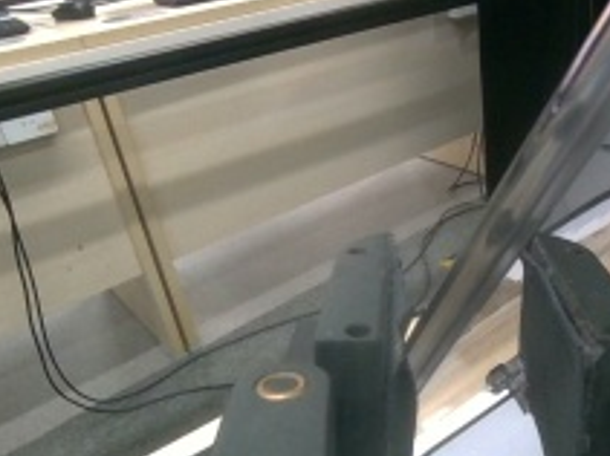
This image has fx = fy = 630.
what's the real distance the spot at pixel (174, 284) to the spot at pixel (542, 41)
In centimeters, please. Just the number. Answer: 97
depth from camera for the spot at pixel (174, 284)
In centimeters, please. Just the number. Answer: 146
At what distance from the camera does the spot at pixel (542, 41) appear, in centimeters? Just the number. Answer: 130
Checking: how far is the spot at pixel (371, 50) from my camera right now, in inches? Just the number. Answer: 59
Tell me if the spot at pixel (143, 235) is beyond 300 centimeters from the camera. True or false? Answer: false
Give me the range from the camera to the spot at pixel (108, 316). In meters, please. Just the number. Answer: 1.73
